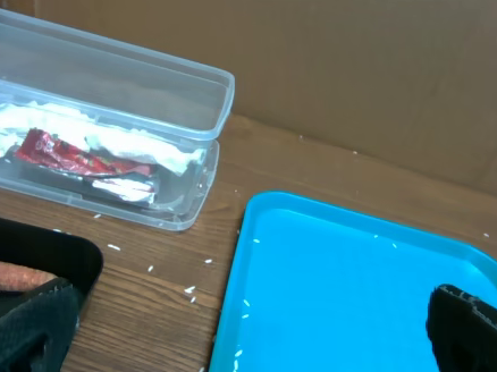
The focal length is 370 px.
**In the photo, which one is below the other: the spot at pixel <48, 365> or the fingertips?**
the spot at pixel <48, 365>

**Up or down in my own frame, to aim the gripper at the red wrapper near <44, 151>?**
down

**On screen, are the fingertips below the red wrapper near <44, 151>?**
yes

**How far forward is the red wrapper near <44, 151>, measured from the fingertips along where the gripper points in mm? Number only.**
232

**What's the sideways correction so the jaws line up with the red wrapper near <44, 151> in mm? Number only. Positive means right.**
-188

